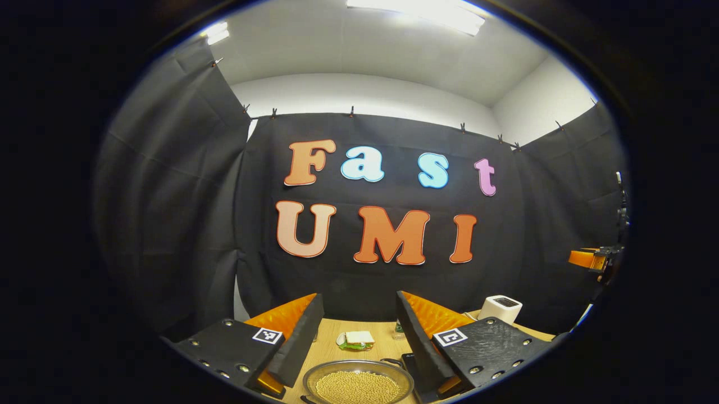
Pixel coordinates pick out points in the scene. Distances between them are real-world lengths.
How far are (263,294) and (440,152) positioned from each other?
136.3 centimetres

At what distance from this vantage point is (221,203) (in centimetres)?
74.5

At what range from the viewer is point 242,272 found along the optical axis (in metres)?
0.77

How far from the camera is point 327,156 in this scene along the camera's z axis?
0.90 m

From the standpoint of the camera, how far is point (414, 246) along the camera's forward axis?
2.697 feet

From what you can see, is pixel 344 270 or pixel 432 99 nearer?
pixel 344 270

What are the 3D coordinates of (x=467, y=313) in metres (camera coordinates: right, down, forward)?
(0.632, 0.718, 0.723)

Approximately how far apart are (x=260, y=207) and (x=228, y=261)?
39.4 cm

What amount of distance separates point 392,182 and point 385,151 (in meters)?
0.20

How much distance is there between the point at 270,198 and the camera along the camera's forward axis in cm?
88.8

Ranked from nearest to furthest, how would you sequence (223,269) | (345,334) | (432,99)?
(345,334)
(223,269)
(432,99)

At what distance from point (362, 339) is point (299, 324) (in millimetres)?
636

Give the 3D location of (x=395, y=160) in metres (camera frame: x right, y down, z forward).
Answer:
(0.183, -0.266, 0.888)

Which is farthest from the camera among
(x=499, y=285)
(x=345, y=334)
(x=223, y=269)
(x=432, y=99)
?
(x=432, y=99)

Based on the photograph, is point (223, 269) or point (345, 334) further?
point (223, 269)

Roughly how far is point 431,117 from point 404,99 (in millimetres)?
336

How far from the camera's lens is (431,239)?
2.701 feet

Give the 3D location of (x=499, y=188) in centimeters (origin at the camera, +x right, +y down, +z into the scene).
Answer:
(85.5, -12.0, 84.9)

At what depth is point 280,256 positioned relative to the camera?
83.6 cm

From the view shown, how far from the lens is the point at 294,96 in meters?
1.37

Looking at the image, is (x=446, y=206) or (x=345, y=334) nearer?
(x=345, y=334)

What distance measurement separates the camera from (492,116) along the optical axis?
1.47m

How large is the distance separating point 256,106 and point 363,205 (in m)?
1.62
